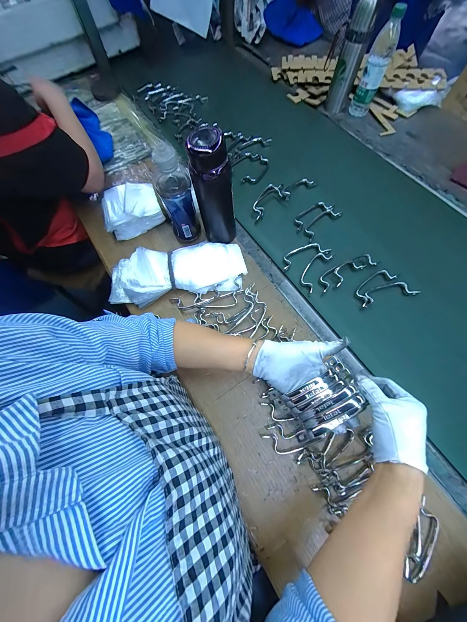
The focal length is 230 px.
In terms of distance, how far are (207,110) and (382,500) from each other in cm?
118.8

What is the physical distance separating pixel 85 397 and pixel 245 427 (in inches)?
12.13

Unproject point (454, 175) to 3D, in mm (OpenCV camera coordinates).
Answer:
(636, -391, 649)

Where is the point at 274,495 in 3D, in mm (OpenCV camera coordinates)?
(70, 317, 387)

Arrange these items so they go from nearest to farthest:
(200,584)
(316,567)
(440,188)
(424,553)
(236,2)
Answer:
(200,584) → (316,567) → (424,553) → (440,188) → (236,2)

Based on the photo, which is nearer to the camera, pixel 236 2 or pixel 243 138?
pixel 243 138

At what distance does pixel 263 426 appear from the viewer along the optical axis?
1.401 ft

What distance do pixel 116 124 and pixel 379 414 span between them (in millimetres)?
1073

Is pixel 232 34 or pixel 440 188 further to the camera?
pixel 232 34

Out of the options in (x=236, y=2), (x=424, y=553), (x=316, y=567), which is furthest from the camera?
(x=236, y=2)

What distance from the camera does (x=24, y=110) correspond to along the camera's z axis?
439 millimetres

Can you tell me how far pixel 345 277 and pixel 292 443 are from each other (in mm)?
371

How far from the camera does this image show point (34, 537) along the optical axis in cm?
13.7

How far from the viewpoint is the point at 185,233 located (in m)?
0.541

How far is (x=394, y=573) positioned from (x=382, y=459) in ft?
0.332

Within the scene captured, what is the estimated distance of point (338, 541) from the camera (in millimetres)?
278

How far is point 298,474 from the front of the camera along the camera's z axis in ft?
1.305

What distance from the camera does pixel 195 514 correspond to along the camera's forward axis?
0.686 feet

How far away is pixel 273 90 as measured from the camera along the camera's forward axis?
2.806ft

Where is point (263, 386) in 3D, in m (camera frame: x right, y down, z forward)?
(0.058, 0.150, 0.445)

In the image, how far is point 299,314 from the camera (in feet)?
1.656

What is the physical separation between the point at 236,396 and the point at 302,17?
61.26 inches

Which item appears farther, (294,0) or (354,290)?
(294,0)
